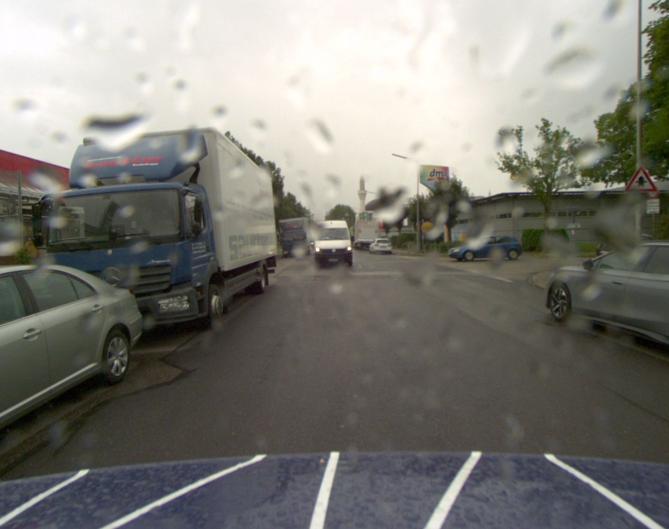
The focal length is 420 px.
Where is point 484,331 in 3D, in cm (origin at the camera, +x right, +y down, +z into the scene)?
(267, 118, 750)

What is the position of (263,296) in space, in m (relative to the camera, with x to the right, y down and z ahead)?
(-2.07, 0.91, 12.23)

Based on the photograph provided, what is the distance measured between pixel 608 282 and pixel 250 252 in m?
7.42

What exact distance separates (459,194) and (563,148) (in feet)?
29.7

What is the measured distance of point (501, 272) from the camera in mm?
18296

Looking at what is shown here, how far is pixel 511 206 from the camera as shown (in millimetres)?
36718

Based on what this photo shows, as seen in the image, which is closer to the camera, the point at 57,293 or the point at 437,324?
the point at 57,293

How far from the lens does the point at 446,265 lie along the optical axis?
22777 mm

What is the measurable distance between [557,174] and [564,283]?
2470 centimetres

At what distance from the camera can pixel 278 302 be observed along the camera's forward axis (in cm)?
1125

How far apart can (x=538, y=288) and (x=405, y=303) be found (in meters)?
5.67

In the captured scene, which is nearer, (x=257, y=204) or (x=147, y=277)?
(x=147, y=277)

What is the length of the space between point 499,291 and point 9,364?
12027 mm

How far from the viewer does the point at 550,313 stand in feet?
26.3

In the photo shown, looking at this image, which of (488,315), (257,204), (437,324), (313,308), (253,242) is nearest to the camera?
(437,324)

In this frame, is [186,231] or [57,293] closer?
[57,293]

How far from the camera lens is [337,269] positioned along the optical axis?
22.1 m

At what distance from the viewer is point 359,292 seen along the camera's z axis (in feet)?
42.5

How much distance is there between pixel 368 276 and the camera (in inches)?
717

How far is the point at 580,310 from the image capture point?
697 centimetres

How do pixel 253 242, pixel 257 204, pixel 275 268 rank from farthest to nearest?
pixel 275 268, pixel 257 204, pixel 253 242

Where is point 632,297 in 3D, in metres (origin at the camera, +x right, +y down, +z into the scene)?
(4.11, 0.45, 5.79)

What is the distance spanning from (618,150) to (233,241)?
18.8m
